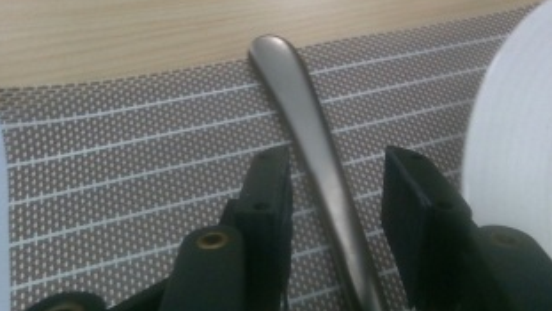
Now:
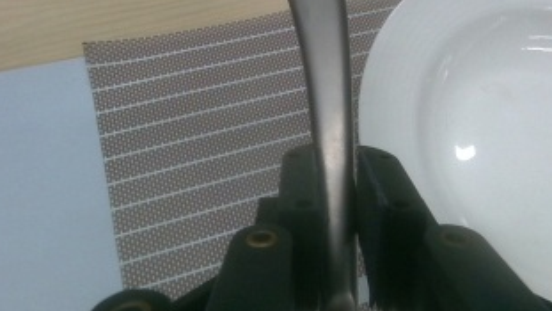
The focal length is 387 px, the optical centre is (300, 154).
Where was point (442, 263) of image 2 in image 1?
on the gripper
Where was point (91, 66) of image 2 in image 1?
[10, 126]
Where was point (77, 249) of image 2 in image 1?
out of view
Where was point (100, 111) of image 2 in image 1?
[16, 200]
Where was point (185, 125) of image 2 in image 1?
[156, 225]
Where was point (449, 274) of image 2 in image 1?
on the gripper
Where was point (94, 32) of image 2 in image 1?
[35, 70]
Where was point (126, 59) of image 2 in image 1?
[70, 115]
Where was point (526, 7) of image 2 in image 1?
out of view
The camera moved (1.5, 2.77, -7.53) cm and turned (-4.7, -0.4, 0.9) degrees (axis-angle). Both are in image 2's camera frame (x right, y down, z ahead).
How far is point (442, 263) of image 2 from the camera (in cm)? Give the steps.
Match in image 1: it moves with the camera, so can't triangulate
Depth by eye ≈ 6.5 cm
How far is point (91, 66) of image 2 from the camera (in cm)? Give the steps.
Match in image 1: (10, 126)
Lens distortion: small
Corrected for the turn = (10, 126) rotated by (4.7, 0.4, -0.9) degrees = (11, 99)
Parallax in x = 11 − 91 = -80 px
Pixels from centre = 11 − 300 = -289 px
Depth = (focal length × move right − pixels from centre × move ahead) / parallax = (387 × 1.5 − (-289) × (-7.53)) / (-80) = (580.5 − 2176.17) / (-80) = -1595.67 / (-80) = 19.9 cm
